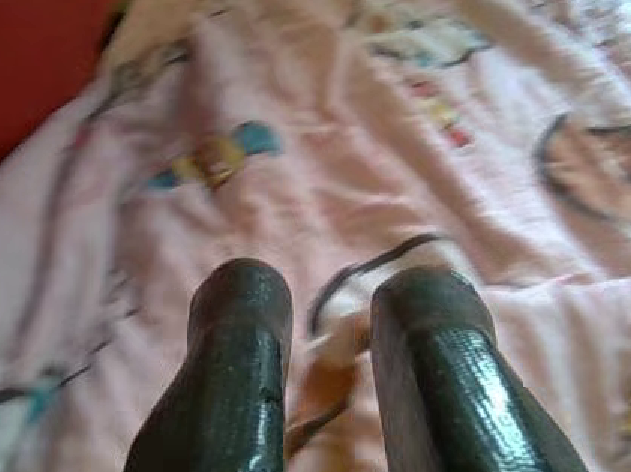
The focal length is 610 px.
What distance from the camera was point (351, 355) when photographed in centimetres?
38.4

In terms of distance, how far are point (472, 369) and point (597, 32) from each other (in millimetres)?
909

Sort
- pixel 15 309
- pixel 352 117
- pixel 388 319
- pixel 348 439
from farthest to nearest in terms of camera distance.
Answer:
pixel 352 117
pixel 15 309
pixel 348 439
pixel 388 319

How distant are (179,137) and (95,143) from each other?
0.086m

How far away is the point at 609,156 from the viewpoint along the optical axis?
677 mm

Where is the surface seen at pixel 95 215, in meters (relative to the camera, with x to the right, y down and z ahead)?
(-0.178, -0.016, 0.481)

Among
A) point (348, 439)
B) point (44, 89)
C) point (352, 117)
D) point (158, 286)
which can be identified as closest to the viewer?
point (348, 439)

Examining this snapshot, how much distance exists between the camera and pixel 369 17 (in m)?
0.834

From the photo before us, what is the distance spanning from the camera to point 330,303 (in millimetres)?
475

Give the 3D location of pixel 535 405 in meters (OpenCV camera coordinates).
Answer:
(0.024, 0.019, 0.066)

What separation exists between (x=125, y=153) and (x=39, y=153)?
0.080m

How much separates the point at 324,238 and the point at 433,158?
15.5cm

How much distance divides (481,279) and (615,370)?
0.453ft

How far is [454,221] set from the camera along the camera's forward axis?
0.558 meters

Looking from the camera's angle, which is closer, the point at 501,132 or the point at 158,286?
the point at 158,286

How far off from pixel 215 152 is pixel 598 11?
0.626m

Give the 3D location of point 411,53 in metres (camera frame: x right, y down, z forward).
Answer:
(0.121, -0.231, 0.783)

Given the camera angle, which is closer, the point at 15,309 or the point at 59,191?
the point at 15,309

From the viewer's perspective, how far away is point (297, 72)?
2.330 ft

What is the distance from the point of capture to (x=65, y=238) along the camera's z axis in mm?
446

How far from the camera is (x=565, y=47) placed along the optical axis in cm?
81.0

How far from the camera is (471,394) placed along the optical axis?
0.064 metres
